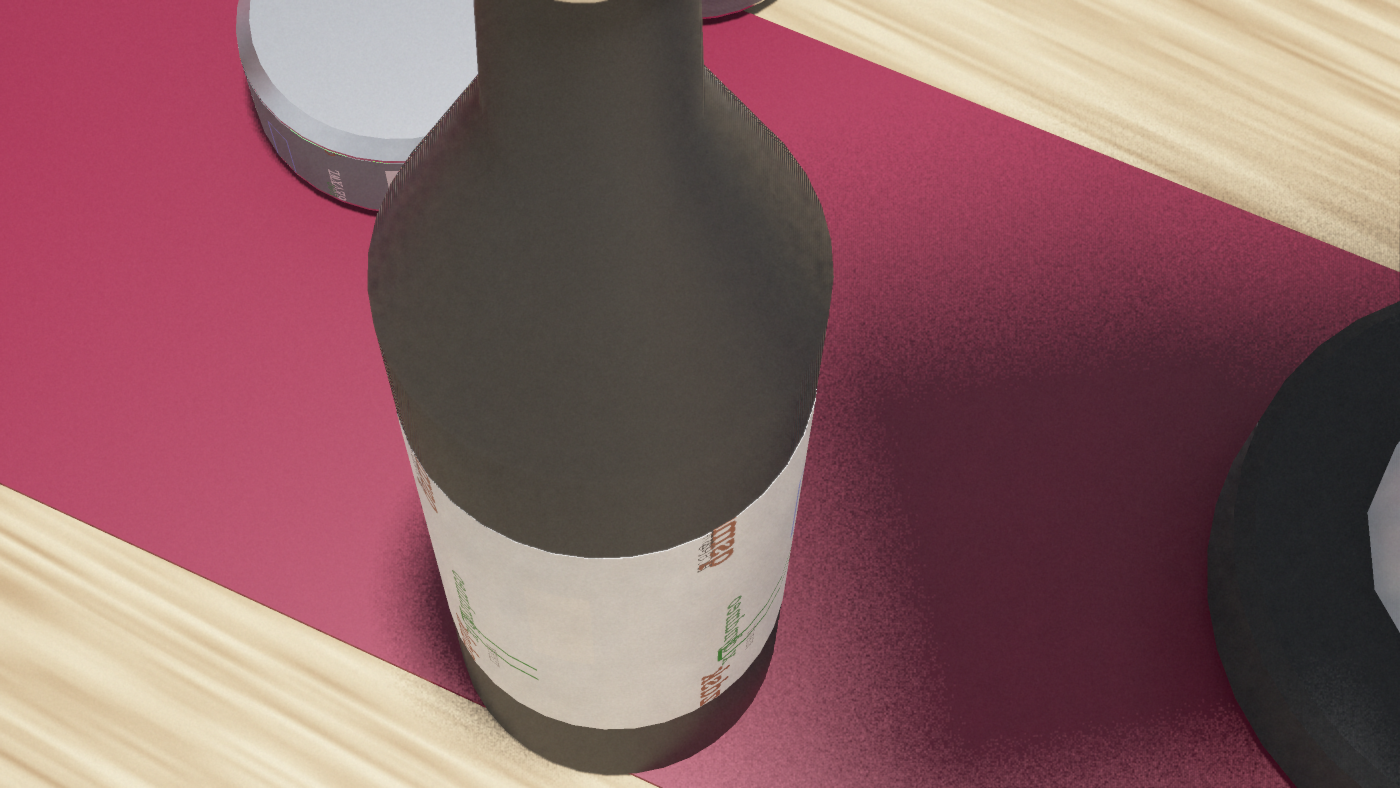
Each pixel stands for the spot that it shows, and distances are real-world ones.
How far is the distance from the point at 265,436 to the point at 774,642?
5.40 inches

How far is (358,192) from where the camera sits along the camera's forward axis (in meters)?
0.563

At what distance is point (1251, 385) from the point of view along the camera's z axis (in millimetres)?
559

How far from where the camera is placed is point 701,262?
0.323 meters

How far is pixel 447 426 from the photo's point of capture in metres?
0.348

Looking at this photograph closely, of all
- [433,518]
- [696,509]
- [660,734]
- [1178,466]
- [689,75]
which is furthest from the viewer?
[1178,466]

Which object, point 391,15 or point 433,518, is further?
point 391,15

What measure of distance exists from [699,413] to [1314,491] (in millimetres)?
221

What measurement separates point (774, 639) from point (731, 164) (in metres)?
0.211

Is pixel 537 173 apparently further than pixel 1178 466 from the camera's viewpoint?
No

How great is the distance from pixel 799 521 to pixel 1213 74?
17.3cm

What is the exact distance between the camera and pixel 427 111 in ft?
1.793

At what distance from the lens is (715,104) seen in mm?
319

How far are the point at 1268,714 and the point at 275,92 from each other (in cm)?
28.1

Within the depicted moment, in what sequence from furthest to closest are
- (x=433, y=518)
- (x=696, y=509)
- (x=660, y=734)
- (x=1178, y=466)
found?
(x=1178, y=466)
(x=660, y=734)
(x=433, y=518)
(x=696, y=509)

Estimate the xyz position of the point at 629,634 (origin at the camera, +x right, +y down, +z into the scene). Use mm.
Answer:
(-13, 45, 418)

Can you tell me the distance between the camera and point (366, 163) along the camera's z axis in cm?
54.8

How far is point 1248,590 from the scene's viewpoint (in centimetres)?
50.3

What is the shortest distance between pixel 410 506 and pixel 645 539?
0.180 m

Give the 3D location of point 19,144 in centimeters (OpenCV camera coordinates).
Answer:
(-17.8, -6.5, 58.1)

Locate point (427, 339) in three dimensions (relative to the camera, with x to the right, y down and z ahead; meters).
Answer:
(-0.042, -0.008, 0.341)

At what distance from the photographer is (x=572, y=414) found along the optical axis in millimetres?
336
